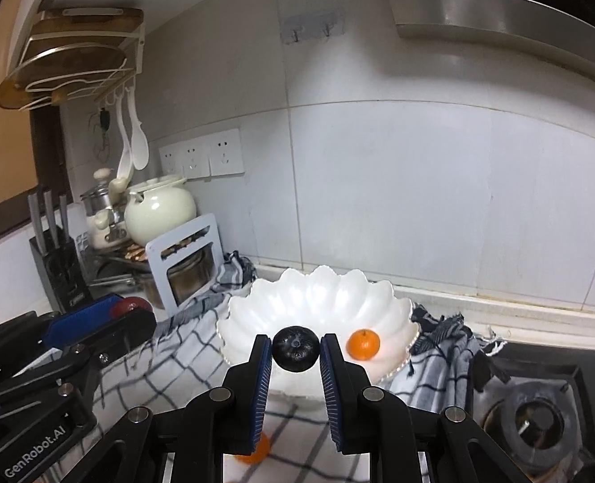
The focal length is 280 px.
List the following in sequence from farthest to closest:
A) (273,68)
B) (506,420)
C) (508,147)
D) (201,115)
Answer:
(201,115)
(273,68)
(508,147)
(506,420)

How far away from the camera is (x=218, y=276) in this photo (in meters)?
0.56

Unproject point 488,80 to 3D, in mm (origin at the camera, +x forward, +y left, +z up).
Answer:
(278, -275, 244)

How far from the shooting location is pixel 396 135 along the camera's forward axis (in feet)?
1.25

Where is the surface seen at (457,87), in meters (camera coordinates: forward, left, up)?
(0.306, -0.231, 0.232)

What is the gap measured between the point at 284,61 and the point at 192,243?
0.38 metres

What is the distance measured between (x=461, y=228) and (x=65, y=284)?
0.77 metres

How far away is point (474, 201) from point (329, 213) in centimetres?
24.8

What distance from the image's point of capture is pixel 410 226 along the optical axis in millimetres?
424

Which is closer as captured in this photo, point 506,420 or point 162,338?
point 506,420

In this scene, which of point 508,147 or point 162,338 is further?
point 162,338

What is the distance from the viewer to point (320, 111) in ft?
1.37

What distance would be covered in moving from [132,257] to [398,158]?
20.21 inches

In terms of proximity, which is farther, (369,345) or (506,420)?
(369,345)

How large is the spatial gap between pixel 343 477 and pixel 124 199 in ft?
2.13

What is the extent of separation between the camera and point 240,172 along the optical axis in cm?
52.4

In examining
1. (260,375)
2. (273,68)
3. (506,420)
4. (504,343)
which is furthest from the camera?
(273,68)

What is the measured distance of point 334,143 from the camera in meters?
0.43

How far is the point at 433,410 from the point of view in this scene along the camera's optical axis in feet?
0.84

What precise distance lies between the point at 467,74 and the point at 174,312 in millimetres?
639

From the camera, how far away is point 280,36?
0.39 m

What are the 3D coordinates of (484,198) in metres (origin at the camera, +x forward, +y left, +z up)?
(0.349, -0.287, 0.073)

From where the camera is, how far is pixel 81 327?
113 millimetres
